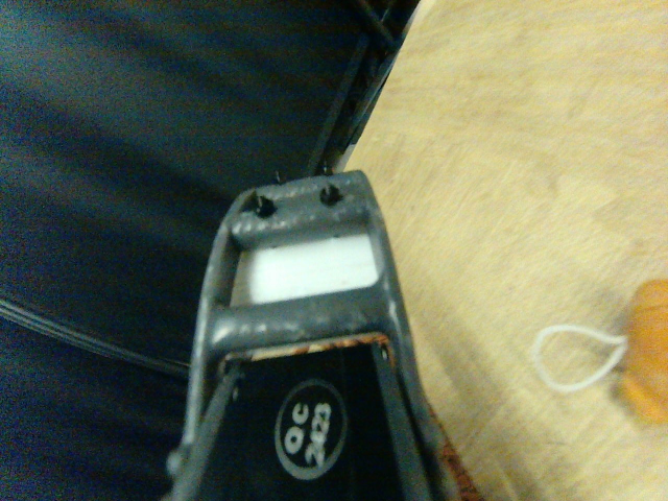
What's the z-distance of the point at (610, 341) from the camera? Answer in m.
0.156 m from the camera.
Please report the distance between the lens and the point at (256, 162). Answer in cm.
Close to 67.5 cm.
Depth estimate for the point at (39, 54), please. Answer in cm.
Its depth is about 51.0 cm.
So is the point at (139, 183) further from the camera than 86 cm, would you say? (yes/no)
no
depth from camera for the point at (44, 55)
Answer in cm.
I'd say 51.3 cm.
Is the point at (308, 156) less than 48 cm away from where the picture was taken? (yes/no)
no
